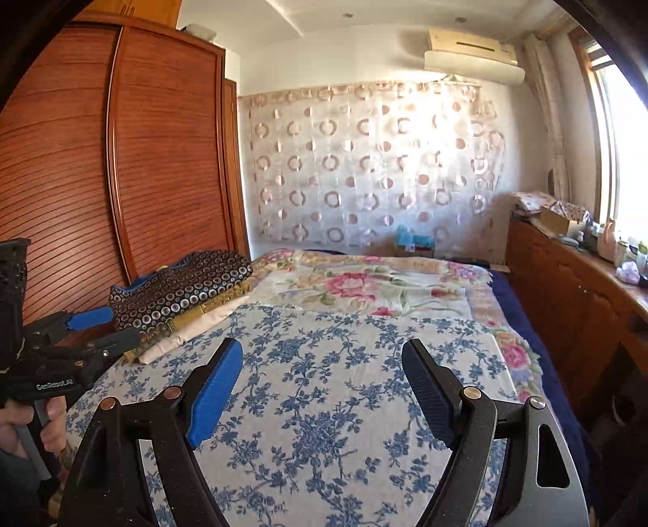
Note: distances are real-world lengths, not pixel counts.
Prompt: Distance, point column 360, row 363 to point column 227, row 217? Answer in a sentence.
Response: Point column 360, row 363 and point column 227, row 217 sit about 1.26 m from each other.

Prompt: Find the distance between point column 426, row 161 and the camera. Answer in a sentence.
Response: The range from the camera to point column 426, row 161 is 1.75 m.

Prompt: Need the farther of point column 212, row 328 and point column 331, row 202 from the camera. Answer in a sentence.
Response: Of the two, point column 212, row 328 and point column 331, row 202, the farther is point column 331, row 202.

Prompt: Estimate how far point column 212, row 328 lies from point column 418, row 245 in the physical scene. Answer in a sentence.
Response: The 3D distance between point column 418, row 245 and point column 212, row 328 comes to 1.78 m.

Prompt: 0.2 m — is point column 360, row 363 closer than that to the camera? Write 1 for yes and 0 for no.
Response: 0

